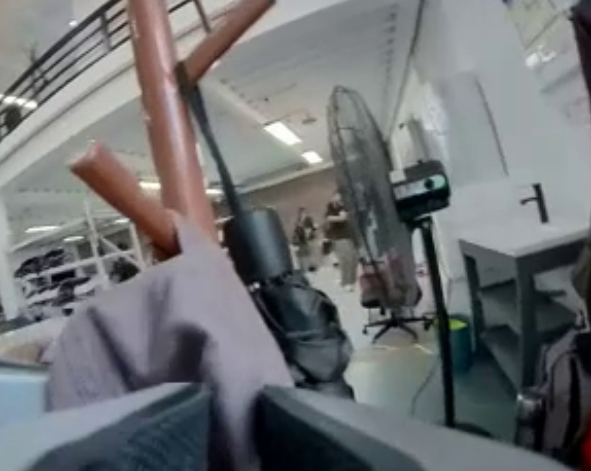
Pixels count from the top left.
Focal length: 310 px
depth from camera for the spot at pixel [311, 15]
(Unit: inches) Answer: 72.9 in.
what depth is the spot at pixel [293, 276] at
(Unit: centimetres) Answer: 19.1 cm.
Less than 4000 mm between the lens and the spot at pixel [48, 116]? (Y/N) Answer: Y.
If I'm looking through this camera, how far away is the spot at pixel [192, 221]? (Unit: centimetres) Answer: 17.4 cm.
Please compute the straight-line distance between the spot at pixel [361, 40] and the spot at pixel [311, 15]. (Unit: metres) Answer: 1.215 m.
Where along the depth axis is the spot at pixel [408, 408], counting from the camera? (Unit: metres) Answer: 1.671 m.
